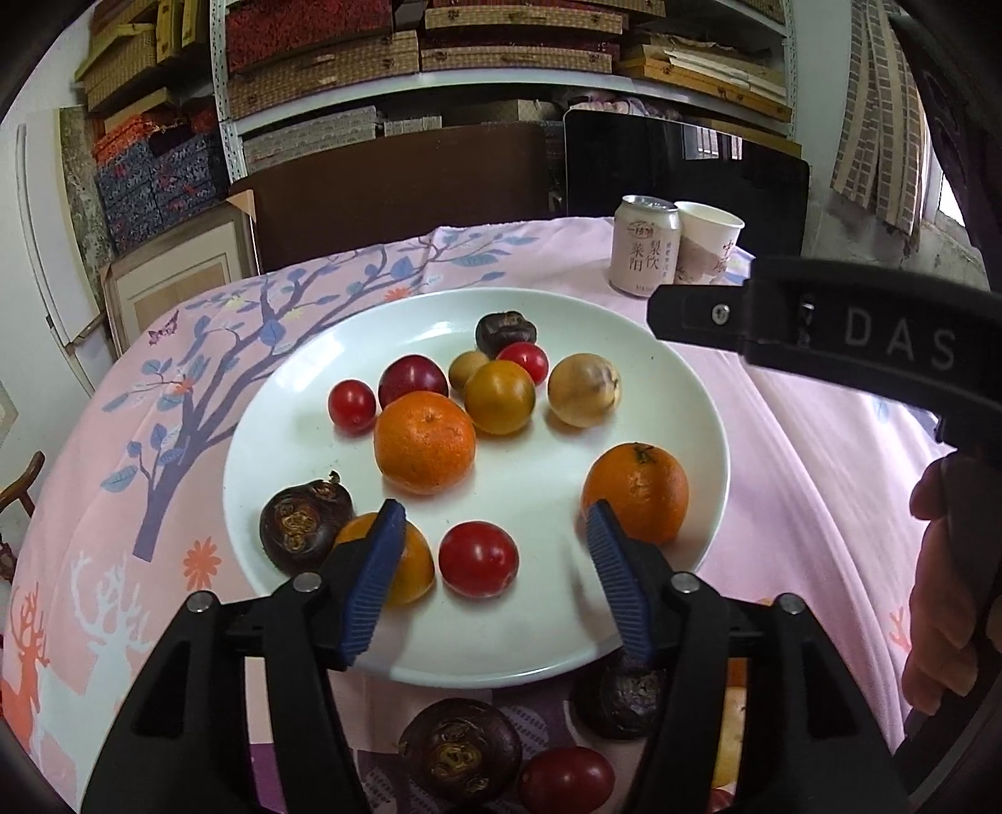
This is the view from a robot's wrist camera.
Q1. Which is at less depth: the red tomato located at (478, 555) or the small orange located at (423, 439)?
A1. the red tomato

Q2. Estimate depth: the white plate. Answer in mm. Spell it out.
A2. one hundred thirty millimetres

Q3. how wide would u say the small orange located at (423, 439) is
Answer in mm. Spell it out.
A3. forty-four millimetres

